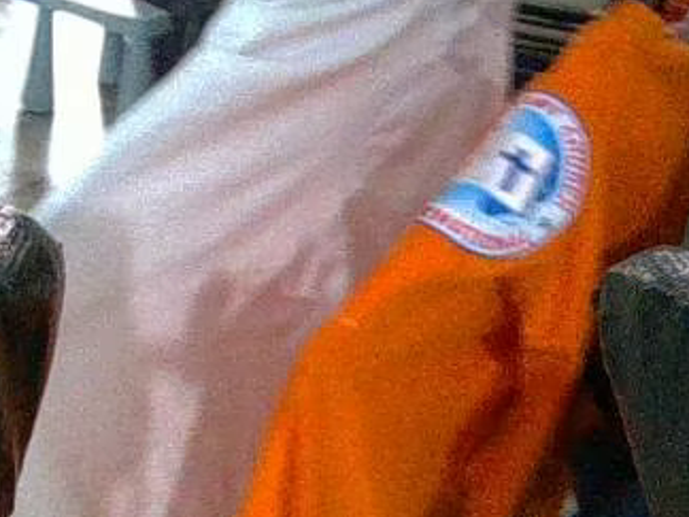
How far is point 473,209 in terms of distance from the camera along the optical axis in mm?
309

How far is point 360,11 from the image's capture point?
1.221ft

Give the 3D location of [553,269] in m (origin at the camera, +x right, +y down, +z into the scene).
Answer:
(0.075, 0.004, 0.323)

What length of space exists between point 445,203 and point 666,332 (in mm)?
221

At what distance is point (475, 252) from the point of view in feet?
1.00

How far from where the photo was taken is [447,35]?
0.40 m

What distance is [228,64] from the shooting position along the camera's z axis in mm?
341

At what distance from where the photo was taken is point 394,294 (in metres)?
0.29

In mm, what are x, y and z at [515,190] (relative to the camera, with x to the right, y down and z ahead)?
(60, -24, 315)

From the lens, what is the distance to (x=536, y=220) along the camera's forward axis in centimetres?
31.6

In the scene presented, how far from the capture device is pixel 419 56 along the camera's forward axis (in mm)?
387

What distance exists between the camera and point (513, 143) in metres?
0.32

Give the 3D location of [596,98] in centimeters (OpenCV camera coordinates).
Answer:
(9.6, -6.1, 34.2)
